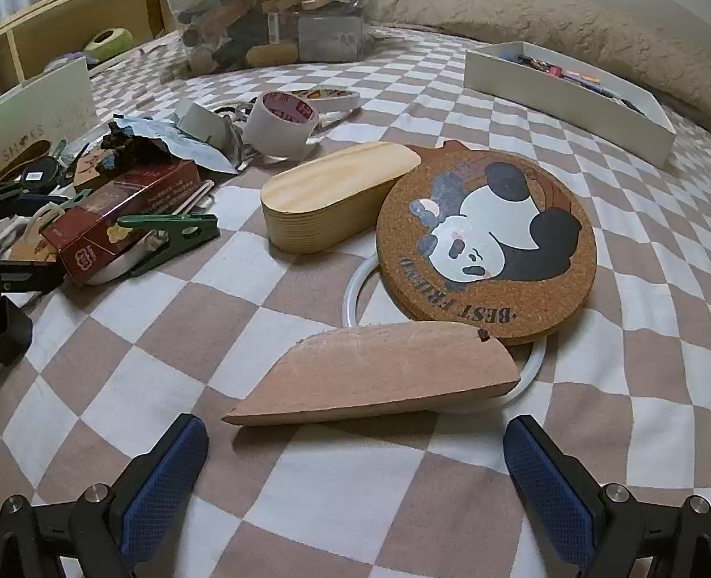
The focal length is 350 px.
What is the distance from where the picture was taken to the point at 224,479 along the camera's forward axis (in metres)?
0.087

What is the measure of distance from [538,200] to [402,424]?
11.1 cm

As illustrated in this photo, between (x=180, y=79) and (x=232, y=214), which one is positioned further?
(x=180, y=79)

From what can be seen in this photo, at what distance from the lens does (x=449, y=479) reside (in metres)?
0.088

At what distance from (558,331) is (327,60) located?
543 mm

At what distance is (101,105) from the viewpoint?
17.47 inches

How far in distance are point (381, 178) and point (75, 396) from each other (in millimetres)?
163

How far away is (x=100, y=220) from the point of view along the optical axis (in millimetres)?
130

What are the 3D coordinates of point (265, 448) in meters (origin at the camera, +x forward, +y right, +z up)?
(0.095, -0.027, -0.048)

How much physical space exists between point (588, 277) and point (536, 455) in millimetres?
77

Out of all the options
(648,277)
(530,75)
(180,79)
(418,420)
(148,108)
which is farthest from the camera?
(180,79)

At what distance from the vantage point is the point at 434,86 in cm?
35.6

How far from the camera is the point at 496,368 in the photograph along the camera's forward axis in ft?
0.308

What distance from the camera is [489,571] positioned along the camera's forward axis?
6.7 centimetres

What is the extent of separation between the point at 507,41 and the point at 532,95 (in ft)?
1.781

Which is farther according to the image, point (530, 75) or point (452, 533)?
point (530, 75)

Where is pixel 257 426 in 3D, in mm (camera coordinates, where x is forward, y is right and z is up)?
(100, -31, -42)

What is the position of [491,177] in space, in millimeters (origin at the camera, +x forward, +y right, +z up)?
(147, 62, 52)

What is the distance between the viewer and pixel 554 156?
240mm

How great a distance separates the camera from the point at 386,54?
0.488 meters

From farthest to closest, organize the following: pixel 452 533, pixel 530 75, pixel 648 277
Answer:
pixel 530 75 → pixel 648 277 → pixel 452 533

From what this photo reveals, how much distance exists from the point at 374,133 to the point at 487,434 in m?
0.223

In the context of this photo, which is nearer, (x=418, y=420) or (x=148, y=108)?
(x=418, y=420)
